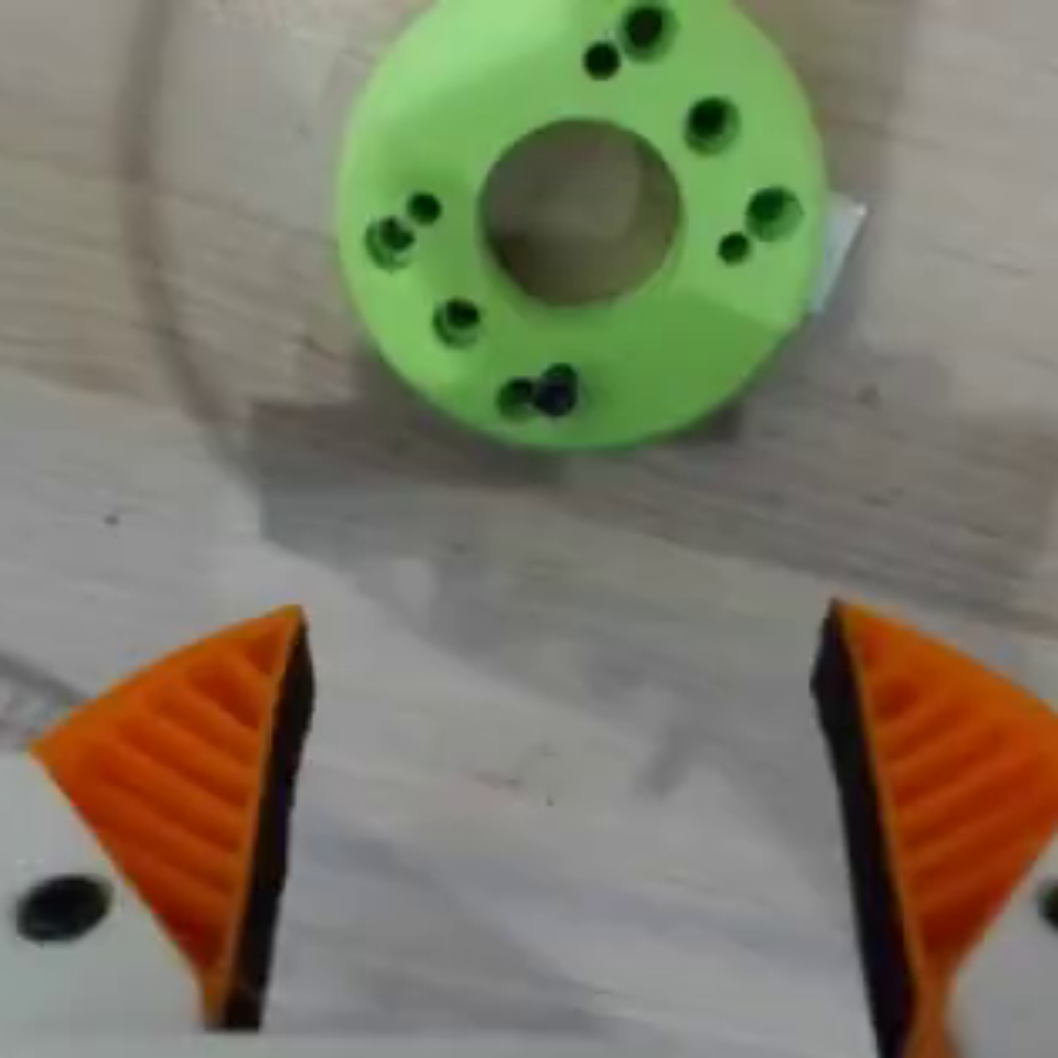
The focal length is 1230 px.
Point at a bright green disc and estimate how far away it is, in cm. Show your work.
Location: (502, 68)
Endpoints: (337, 225), (821, 225)
Size in pixels = 821 - 337 = 484 px
Physical size ≈ 8.8 cm
Depth = focal length · physical size / size in pixels = 1230 · 8.8 / 484 = 22.4 cm
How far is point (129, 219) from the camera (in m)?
0.24
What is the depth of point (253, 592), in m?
0.28
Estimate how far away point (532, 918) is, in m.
0.33
